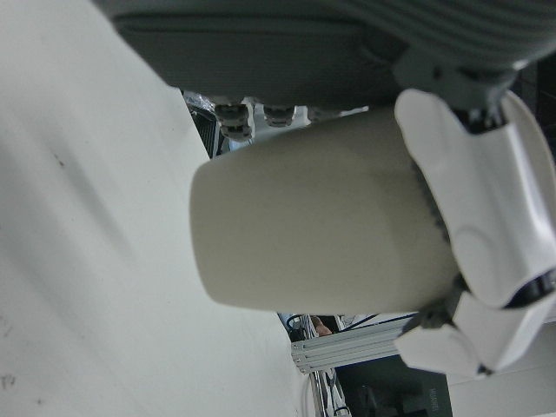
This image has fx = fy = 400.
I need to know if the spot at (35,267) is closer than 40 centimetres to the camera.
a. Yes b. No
a. Yes
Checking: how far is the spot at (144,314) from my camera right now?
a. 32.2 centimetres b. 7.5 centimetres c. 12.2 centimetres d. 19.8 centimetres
a. 32.2 centimetres
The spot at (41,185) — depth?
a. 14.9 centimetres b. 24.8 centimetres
b. 24.8 centimetres
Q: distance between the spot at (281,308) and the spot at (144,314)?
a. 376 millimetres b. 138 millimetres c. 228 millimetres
c. 228 millimetres
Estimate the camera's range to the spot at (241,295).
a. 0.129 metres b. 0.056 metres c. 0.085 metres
a. 0.129 metres
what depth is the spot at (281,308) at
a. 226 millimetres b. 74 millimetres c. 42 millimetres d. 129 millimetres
d. 129 millimetres
